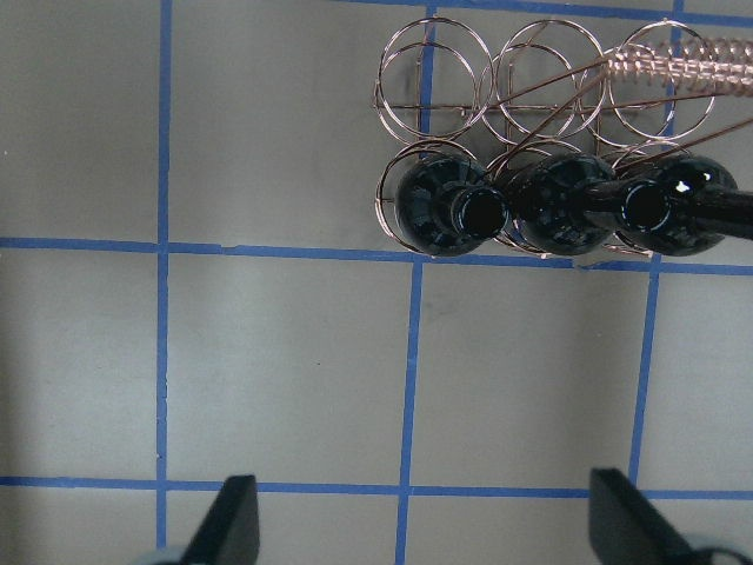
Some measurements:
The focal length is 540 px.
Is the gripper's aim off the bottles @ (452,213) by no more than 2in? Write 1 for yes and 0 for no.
0

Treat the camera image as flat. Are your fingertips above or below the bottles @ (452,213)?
below

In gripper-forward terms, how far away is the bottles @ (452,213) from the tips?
12.8cm

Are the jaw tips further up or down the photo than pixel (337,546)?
up

